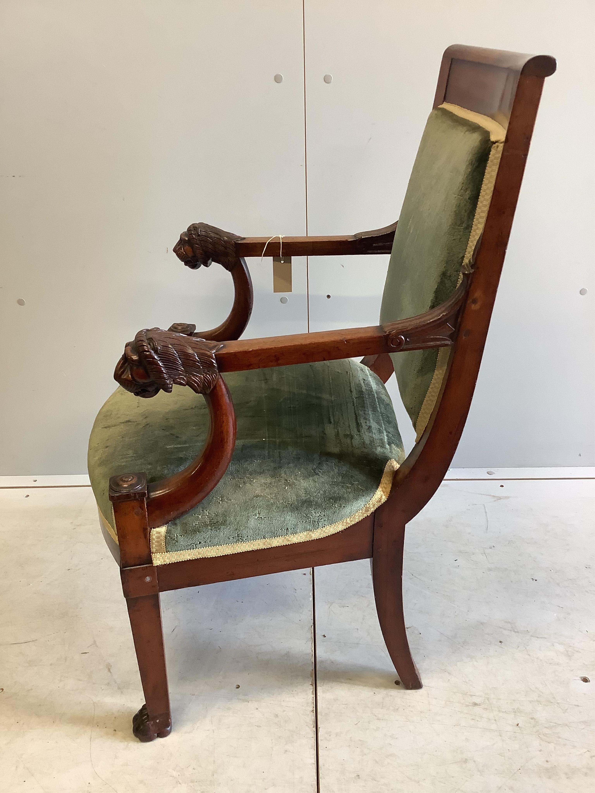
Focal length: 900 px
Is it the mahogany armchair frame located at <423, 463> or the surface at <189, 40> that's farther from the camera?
The surface at <189, 40>.
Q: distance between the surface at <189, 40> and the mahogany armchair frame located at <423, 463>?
0.98 meters.
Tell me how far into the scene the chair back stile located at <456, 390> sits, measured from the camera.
1.30 meters.
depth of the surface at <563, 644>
1.66 meters.
